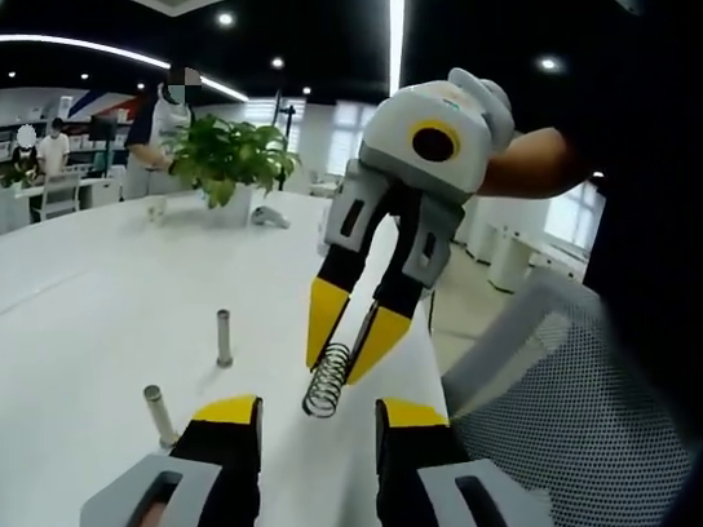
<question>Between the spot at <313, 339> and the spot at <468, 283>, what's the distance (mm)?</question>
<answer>3602 millimeters</answer>
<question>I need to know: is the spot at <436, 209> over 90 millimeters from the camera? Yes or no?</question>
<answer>yes</answer>
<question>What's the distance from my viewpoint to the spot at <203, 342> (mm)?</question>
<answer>250 millimeters</answer>
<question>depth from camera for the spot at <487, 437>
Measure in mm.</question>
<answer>199 millimeters</answer>
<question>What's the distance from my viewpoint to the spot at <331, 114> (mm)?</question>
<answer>4555 millimeters</answer>
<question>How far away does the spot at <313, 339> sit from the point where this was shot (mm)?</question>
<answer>136 millimeters</answer>
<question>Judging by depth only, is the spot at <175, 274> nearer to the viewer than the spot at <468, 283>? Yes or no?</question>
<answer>yes</answer>
